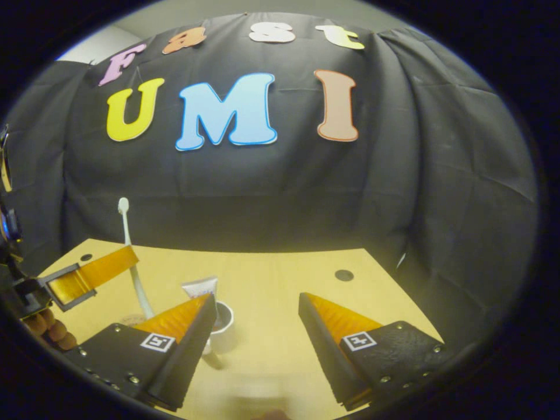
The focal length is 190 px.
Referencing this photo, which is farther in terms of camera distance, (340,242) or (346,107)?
(340,242)

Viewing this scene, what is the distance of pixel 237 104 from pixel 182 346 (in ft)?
2.112

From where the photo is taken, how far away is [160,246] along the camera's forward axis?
0.606 m

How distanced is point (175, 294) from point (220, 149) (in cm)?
48.3

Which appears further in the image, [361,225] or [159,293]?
[361,225]

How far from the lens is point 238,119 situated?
518mm

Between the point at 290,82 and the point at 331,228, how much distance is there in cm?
58.8

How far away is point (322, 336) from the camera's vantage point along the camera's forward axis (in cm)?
8.3

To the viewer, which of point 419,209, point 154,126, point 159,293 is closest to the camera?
point 159,293

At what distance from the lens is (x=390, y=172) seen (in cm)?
59.0

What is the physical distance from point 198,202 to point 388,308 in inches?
25.33

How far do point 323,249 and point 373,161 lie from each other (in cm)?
40.0

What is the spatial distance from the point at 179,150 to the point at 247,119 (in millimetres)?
250

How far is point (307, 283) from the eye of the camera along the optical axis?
1.414ft

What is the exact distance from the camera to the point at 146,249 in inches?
19.57

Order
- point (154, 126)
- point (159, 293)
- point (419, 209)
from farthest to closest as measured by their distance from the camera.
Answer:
point (419, 209) → point (154, 126) → point (159, 293)

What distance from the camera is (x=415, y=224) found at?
629 mm

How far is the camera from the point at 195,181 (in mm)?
561

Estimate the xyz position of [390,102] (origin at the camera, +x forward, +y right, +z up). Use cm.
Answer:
(51.5, 43.8, 46.4)

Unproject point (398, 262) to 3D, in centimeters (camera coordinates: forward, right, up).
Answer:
(69.9, 53.9, -25.6)

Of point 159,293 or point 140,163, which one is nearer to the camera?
point 159,293

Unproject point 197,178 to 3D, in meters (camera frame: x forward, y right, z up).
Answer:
(0.560, -0.263, 0.116)

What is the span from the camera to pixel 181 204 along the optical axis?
57.7cm
